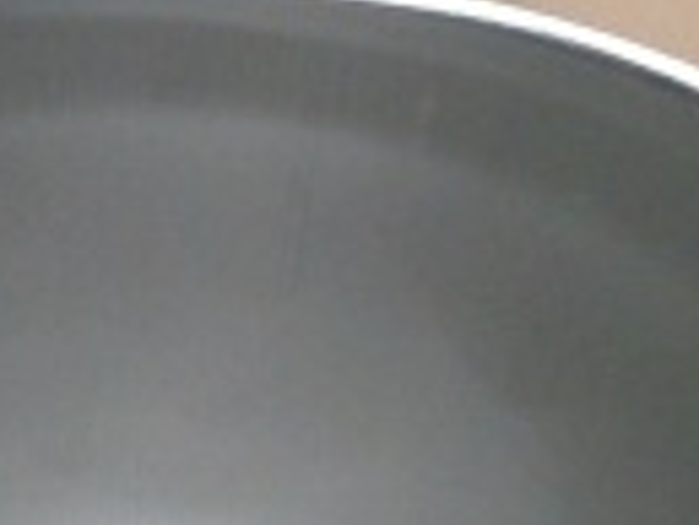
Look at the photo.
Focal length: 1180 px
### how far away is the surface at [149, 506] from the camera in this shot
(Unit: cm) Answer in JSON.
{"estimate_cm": 14.5}

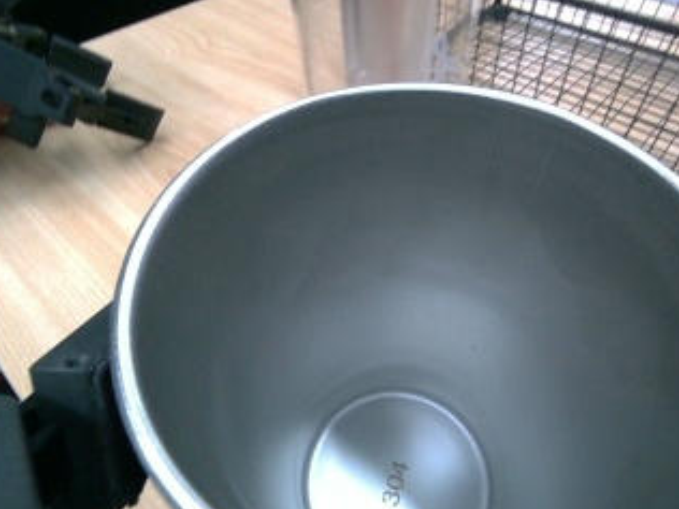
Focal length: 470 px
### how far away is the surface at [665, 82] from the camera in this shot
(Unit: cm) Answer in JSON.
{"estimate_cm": 33.6}

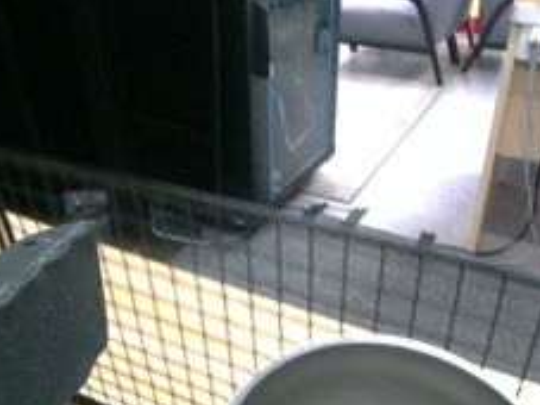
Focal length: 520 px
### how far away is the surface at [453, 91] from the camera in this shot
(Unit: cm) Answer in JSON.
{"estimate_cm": 286.0}

